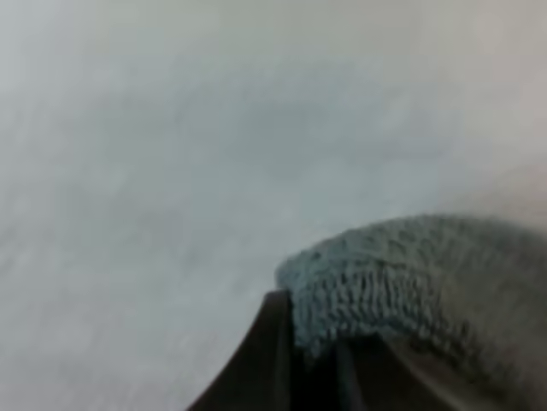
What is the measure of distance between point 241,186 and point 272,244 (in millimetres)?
61

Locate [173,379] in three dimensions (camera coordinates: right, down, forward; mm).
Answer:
(-83, 130, 411)

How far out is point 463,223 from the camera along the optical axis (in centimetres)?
37.3

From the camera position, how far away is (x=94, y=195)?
48.6 cm

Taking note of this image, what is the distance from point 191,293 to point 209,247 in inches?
1.61

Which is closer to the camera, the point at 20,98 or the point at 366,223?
the point at 366,223

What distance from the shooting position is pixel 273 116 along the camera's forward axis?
0.460 m

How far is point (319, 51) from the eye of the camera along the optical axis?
468mm

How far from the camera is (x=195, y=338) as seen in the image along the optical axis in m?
0.416

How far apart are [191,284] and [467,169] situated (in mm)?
237

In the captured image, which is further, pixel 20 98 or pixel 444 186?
pixel 20 98

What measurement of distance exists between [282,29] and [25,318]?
35.0 centimetres

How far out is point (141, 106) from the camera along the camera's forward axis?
19.80 inches

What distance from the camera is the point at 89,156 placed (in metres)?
0.501

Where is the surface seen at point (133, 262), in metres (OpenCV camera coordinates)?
(-0.127, 0.042, 0.453)

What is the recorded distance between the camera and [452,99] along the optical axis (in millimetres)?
420

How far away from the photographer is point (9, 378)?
45.2 centimetres

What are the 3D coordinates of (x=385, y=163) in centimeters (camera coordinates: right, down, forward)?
(8.4, -4.0, 41.8)

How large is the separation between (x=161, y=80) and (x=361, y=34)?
0.194m

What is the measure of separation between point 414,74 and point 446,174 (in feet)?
0.306
